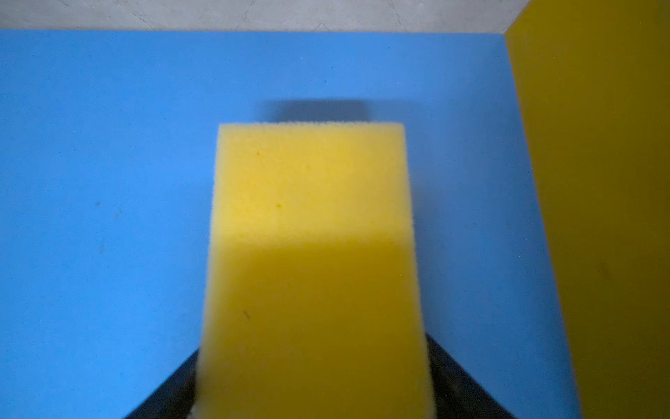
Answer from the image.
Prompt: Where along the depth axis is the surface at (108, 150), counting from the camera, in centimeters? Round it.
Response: 12 cm

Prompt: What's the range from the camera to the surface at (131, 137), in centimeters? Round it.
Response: 12 cm

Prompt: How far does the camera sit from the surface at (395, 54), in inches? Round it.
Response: 5 in

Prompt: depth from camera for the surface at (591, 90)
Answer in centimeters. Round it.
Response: 9 cm

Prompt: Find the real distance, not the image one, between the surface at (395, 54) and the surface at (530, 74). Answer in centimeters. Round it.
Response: 7 cm

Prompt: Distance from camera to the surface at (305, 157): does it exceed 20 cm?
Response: no

